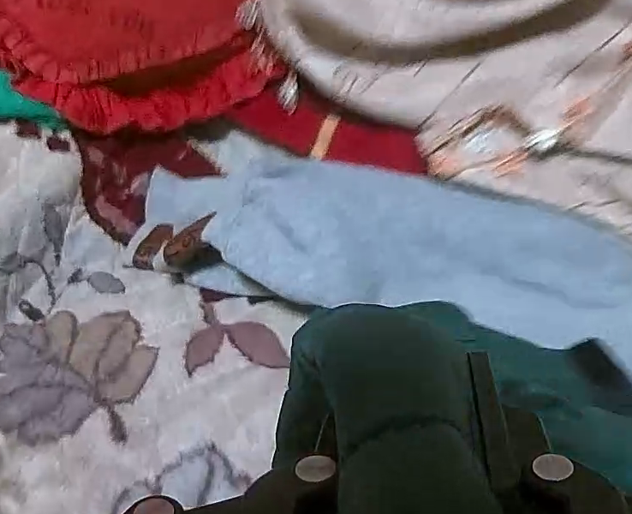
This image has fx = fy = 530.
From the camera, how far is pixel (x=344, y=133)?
480 millimetres
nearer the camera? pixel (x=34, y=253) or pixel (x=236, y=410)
pixel (x=236, y=410)
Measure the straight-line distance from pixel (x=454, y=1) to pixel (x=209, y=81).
236 millimetres
